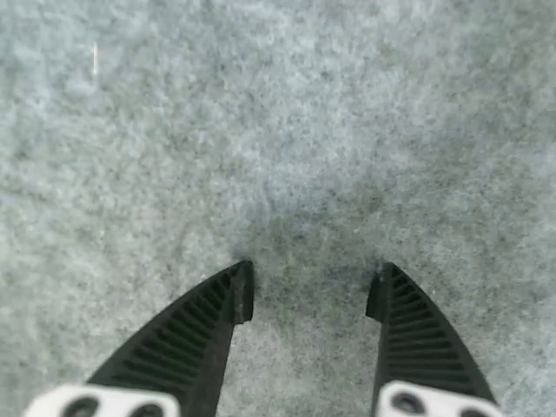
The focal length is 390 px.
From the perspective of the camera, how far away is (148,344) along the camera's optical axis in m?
0.086

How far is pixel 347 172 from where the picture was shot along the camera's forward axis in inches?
4.52

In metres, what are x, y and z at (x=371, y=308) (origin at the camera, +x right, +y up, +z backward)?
(0.026, -0.031, -0.120)

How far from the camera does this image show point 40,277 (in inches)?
4.49

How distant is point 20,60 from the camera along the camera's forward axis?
0.100m

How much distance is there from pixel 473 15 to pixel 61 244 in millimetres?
131

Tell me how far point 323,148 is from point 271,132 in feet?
0.051

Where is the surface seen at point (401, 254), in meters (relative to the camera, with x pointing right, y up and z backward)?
(0.036, -0.014, -0.123)

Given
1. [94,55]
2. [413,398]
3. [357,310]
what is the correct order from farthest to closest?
[357,310]
[94,55]
[413,398]

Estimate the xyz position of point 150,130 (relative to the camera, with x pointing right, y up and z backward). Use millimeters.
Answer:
(-37, 21, -107)

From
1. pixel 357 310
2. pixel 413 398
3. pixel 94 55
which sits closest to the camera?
pixel 413 398

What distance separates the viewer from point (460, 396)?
7.5 cm

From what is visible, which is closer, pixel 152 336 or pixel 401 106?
pixel 152 336

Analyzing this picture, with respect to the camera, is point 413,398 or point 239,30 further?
point 239,30

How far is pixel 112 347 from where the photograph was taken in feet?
0.399

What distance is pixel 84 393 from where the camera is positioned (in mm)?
68

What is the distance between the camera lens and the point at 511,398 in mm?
139

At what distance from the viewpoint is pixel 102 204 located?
11.1 centimetres

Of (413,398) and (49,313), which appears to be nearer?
(413,398)

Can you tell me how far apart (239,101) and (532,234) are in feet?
0.326

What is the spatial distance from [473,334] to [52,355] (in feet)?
0.441

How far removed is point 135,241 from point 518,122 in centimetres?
11.7

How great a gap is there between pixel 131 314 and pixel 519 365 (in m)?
0.130
